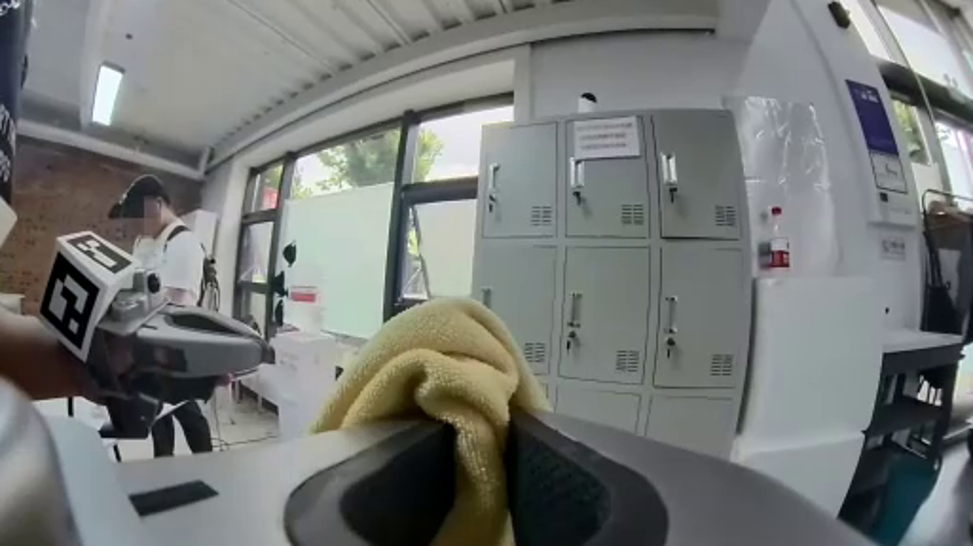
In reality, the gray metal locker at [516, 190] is 270 millimeters wide.
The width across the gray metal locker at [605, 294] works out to 254 millimeters.
